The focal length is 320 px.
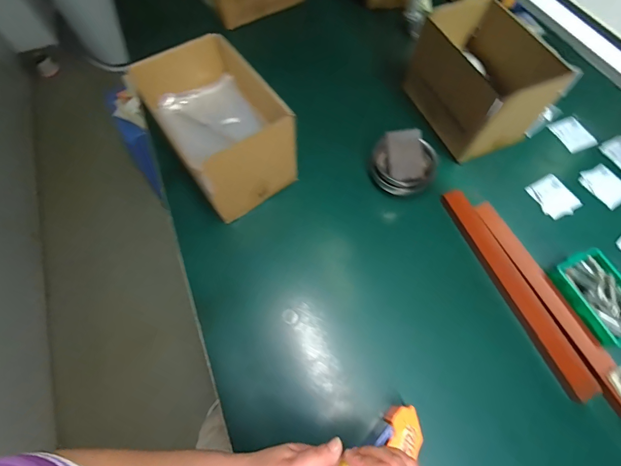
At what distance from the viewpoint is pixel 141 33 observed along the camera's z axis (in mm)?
1098

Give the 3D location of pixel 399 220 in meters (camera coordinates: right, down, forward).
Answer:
(0.217, -0.032, 0.773)

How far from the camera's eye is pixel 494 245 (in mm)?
605

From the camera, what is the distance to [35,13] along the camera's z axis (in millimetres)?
1620

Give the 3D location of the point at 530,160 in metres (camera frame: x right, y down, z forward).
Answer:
(0.498, -0.165, 0.702)

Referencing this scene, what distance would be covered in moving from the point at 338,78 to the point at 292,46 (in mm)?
174

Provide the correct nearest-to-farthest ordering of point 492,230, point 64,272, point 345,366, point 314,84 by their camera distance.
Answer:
point 492,230 → point 345,366 → point 314,84 → point 64,272

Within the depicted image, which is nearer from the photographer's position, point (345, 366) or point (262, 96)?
point (262, 96)

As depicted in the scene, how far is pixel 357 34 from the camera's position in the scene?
3.185 feet

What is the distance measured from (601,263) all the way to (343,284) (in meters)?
0.519

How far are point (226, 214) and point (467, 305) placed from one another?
0.541 metres

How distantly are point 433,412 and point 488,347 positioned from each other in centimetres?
18.3

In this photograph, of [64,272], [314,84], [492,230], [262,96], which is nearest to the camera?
[262,96]

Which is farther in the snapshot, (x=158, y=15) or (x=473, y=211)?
(x=158, y=15)

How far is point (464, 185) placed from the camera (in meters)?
0.709

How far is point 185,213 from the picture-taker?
64.1cm

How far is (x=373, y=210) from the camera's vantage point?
791 mm

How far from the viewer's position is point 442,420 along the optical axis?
671mm

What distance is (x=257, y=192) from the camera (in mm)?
621

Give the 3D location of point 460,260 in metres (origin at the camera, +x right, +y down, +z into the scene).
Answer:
(0.336, 0.060, 0.712)

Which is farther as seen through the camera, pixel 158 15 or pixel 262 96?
pixel 158 15

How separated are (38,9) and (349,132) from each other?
1.730 meters

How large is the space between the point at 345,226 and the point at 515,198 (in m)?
0.385
